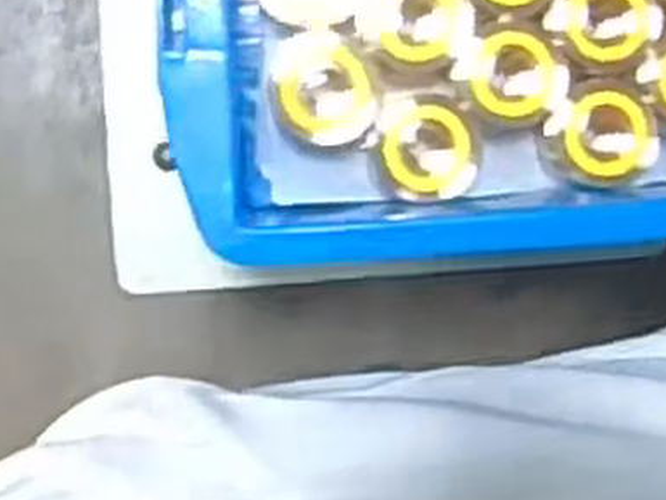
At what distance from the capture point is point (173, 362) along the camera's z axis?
95.6 cm

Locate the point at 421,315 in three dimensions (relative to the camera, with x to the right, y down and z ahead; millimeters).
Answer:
(65, 48, 986)

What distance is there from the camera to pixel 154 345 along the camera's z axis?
95.4 centimetres

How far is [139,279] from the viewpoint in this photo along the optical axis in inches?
21.81

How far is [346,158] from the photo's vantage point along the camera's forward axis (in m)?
0.517

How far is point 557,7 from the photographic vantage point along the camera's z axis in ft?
1.640

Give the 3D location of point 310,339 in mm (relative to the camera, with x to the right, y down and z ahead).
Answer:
(-15, 64, 969)

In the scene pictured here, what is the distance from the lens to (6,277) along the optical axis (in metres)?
0.957

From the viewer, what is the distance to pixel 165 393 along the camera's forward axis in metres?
0.467

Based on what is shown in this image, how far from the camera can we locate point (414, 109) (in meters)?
0.499

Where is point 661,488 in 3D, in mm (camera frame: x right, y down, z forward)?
(102, 74, 415)

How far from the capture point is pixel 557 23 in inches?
19.73

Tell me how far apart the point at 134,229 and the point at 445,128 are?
0.142 meters
